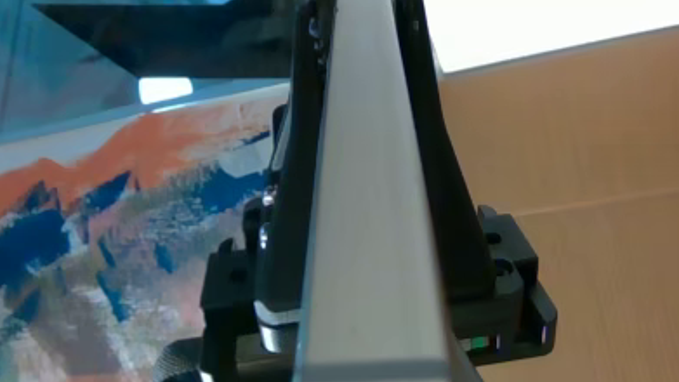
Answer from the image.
(1) What's the depth to the spot at (514, 275)?
Solution: 15.1cm
(2) What's the depth to the spot at (525, 42)?
Solution: 75.3cm
(3) What's the depth to the spot at (627, 103)?
Solution: 71.3cm
(4) What's the depth to the spot at (605, 87)?
Solution: 72.9cm
